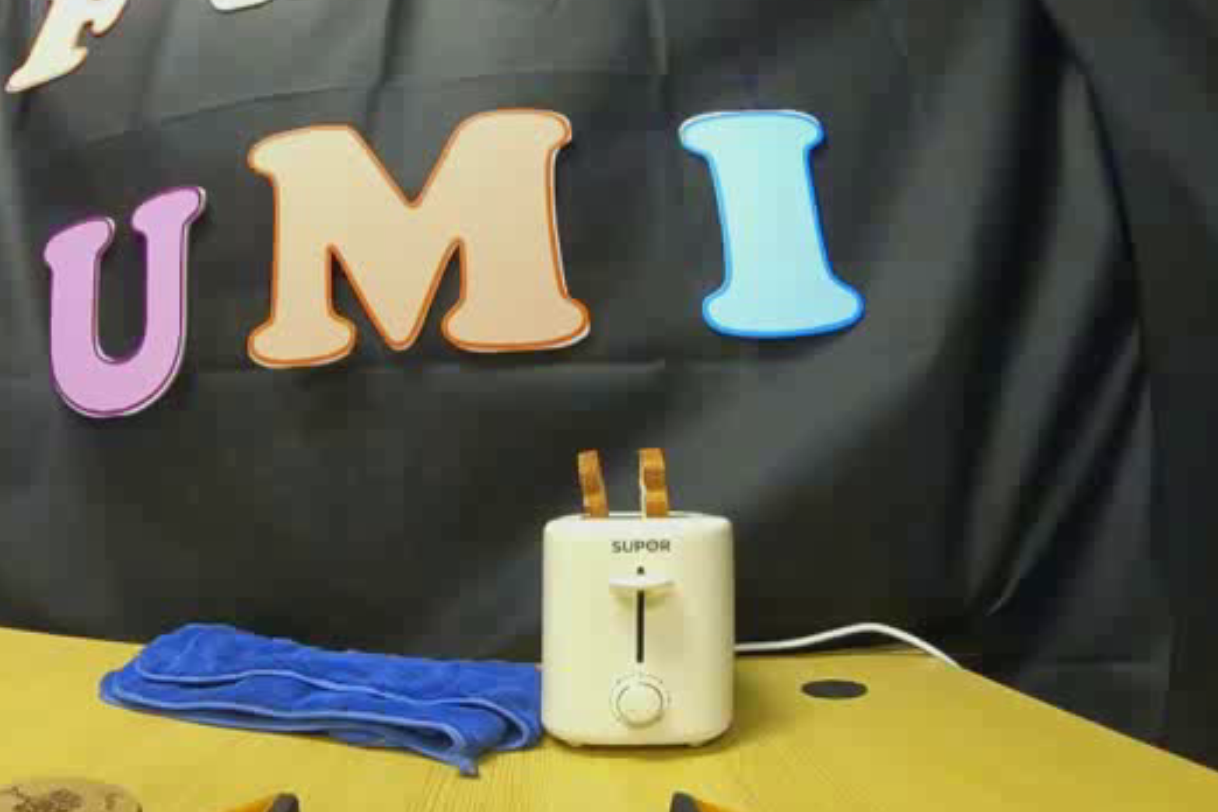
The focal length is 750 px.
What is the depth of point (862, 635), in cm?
68.3
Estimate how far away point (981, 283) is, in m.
0.624
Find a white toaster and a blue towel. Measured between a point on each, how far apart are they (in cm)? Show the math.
White toaster: at (638, 575), depth ~ 44.1 cm
Blue towel: at (451, 708), depth ~ 47.8 cm
Gap in the image plane ~ 15.8 cm
Depth gap = 47.8 - 44.1 = 3.7 cm
Total distance = sqrt(gap in the image plane**2 + depth gap**2) = sqrt(15.8**2 + 3.7**2) = 16.2 cm
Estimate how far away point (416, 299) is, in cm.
78.8
